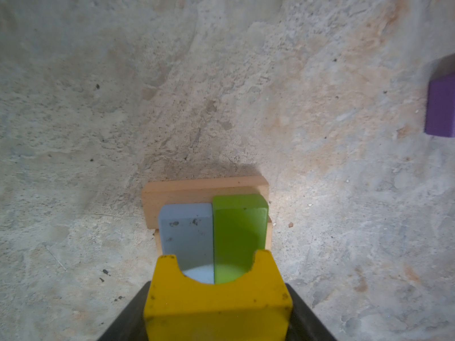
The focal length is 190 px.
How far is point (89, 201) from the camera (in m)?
0.125
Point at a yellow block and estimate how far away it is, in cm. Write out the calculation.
Pixel: (241, 309)
Opposite edges: (148, 295), (289, 295)
Apparent size = 289 − 148 = 141 px
Real size ≈ 5.8 cm
Distance = focal length × real size / apparent size = 190 × 5.8 / 141 = 7.8 cm
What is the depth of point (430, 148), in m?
0.124
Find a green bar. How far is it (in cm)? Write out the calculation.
Pixel: (241, 212)
Opposite edges: (214, 239), (265, 238)
Apparent size = √((265 − 214)² + (239 − 238)²) = 51 px
Real size ≈ 2.8 cm
Distance = focal length × real size / apparent size = 190 × 2.8 / 51 = 10.4 cm
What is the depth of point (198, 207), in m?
0.107
